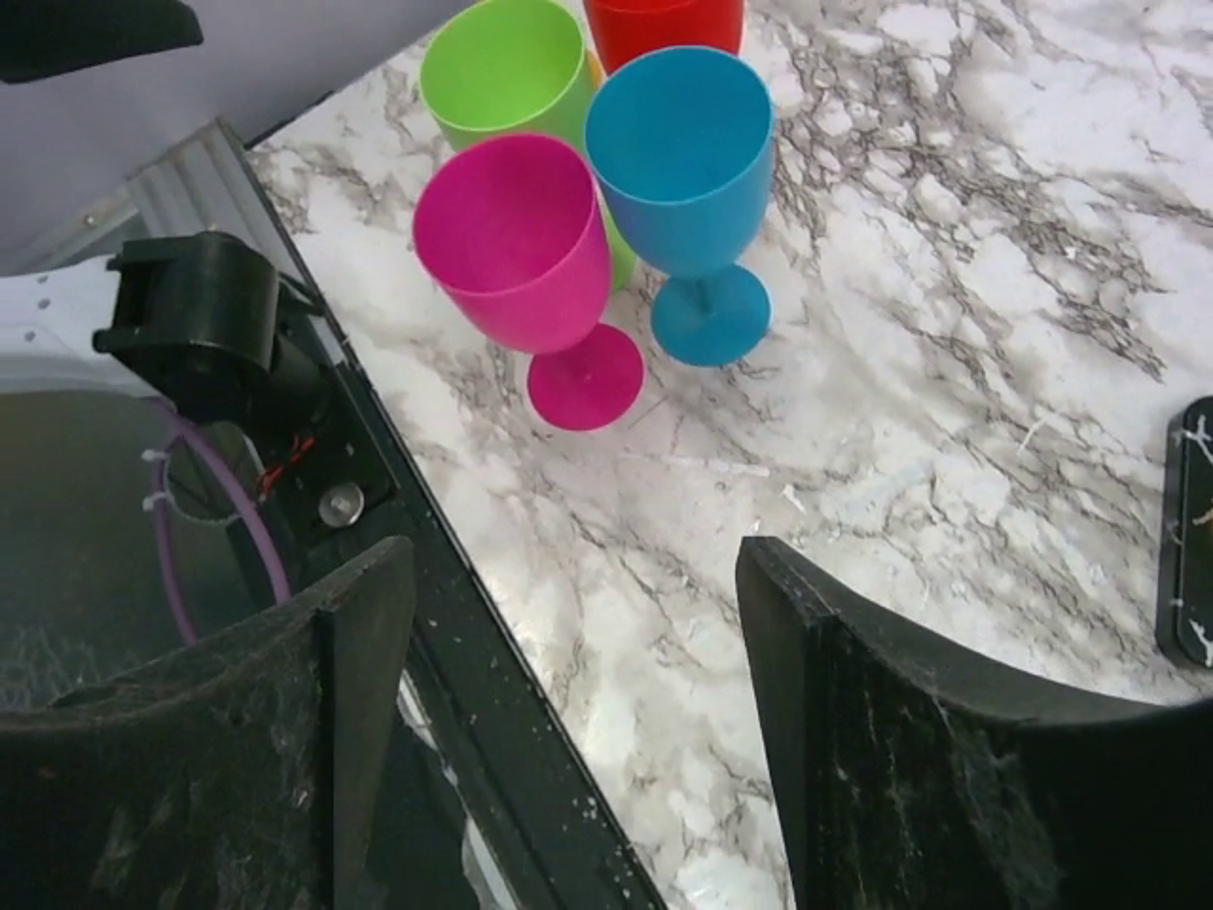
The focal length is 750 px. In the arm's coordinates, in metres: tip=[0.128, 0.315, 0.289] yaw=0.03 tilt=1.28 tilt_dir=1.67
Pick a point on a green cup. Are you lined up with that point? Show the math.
Green cup: pixel (503, 67)
Spot straight below the gripper: (694, 686)
Offset right in the picture ≈ -0.071 m
Offset up in the picture ≈ 0.300 m
Picture right, in the arm's axes = (cos(yaw), sin(yaw)) = (cos(0.03), sin(0.03)) = (1.000, 0.030)
Picture up, in the arm's axes = (-sin(yaw), cos(yaw)) = (-0.030, 1.000)
Move = offset right · picture right + offset up · picture up = -0.071 · (1.000, 0.030) + 0.300 · (-0.030, 1.000) = (-0.080, 0.298) m
Target = tip + move = (0.128, 0.315) + (-0.080, 0.298) = (0.048, 0.613) m
Distance to move = √((-0.080)² + 0.298²) = 0.309 m
Lined up (within 0.02 m)? 0.309 ≥ 0.02, so no
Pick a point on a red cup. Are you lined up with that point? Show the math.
Red cup: pixel (630, 29)
Spot straight below the gripper: (694, 686)
Offset right in the picture ≈ -0.001 m
Offset up in the picture ≈ 0.281 m
Picture right, in the arm's axes = (cos(yaw), sin(yaw)) = (cos(0.03), sin(0.03)) = (1.000, 0.030)
Picture up, in the arm's axes = (-sin(yaw), cos(yaw)) = (-0.030, 1.000)
Move = offset right · picture right + offset up · picture up = -0.001 · (1.000, 0.030) + 0.281 · (-0.030, 1.000) = (-0.009, 0.281) m
Target = tip + move = (0.128, 0.315) + (-0.009, 0.281) = (0.119, 0.596) m
Distance to move = √((-0.009)² + 0.281²) = 0.281 m
Lined up (within 0.02 m)? 0.281 ≥ 0.02, so no
